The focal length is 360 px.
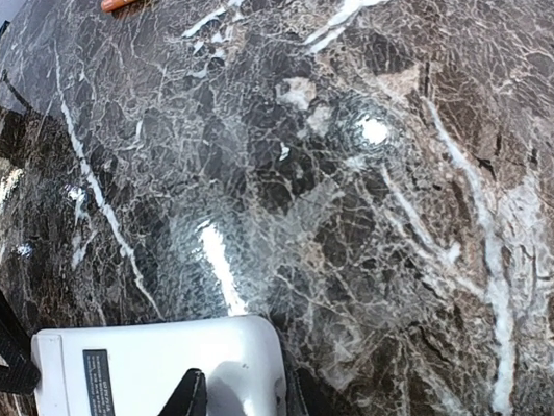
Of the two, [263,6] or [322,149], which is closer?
[322,149]

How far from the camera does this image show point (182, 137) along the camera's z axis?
0.144 meters

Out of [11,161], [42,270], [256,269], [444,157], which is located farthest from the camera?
[11,161]

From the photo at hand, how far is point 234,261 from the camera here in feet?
0.393

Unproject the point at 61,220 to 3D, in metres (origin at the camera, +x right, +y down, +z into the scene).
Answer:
(-0.123, 0.008, 0.179)

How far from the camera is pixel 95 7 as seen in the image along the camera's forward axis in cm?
22.7

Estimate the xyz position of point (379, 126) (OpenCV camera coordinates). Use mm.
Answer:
(32, -25, 105)

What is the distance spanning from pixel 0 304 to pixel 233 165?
6.12 inches

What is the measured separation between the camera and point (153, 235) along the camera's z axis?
14.0 cm

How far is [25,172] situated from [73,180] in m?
0.083

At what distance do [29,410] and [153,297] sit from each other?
5.96 inches

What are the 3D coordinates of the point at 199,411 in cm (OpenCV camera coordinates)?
(-1.8, 5.1, 7.8)

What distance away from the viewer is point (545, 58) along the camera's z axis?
83mm

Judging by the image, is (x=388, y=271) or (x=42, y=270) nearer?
(x=388, y=271)

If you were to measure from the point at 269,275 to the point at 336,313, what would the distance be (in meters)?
0.025

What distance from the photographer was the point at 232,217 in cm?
12.4

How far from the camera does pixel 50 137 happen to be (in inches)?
8.24

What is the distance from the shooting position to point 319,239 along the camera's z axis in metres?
0.108

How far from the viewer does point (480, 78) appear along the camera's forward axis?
9.3 cm

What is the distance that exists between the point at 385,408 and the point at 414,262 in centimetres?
4.2

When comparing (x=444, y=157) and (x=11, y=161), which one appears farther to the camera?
(x=11, y=161)

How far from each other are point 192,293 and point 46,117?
0.642ft

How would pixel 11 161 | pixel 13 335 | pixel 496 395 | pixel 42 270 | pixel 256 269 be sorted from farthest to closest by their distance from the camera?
1. pixel 11 161
2. pixel 42 270
3. pixel 13 335
4. pixel 256 269
5. pixel 496 395
